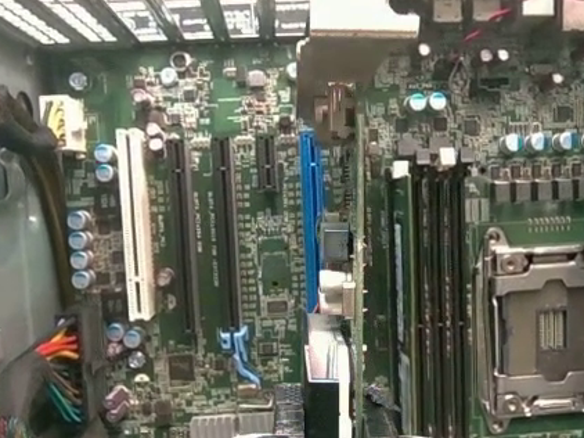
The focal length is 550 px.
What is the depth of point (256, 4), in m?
0.206
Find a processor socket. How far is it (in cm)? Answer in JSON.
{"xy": [550, 345], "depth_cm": 26.9}
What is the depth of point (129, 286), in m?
0.244
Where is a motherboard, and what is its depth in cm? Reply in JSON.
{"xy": [529, 182], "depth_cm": 25.9}
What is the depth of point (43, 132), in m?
0.210
